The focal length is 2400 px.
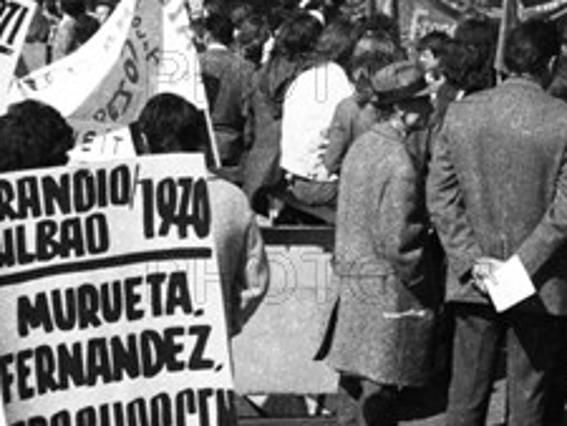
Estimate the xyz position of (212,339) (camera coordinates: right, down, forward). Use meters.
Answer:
(-0.23, 0.40, 7.71)

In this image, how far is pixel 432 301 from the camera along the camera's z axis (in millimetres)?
9016

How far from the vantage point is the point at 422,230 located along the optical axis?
29.1ft

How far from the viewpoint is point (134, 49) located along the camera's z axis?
11.3 meters

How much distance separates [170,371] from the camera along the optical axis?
25.1 ft

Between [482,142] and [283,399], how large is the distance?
2322 mm

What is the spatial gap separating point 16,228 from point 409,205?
192cm

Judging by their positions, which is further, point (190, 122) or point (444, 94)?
point (444, 94)

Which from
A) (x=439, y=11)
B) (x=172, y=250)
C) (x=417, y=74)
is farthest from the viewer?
(x=439, y=11)

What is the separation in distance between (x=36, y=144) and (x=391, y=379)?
71.8 inches

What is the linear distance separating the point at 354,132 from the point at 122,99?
1.50m

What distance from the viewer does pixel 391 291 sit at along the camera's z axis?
28.9ft

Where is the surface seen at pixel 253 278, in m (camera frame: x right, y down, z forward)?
(-0.10, 0.23, 8.37)

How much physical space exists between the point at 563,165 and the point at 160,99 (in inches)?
59.6

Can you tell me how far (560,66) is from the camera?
9.95 meters

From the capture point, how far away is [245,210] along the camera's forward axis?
330 inches

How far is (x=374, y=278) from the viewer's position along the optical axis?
8.83 m

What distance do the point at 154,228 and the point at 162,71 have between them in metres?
4.24

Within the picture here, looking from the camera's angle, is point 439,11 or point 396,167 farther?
point 439,11

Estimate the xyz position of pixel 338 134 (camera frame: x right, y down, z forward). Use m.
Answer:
(0.24, -0.33, 10.27)

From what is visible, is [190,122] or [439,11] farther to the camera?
[439,11]

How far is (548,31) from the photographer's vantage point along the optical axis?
8837 millimetres

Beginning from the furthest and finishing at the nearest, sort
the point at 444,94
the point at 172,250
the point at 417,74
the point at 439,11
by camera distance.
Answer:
the point at 439,11
the point at 444,94
the point at 417,74
the point at 172,250
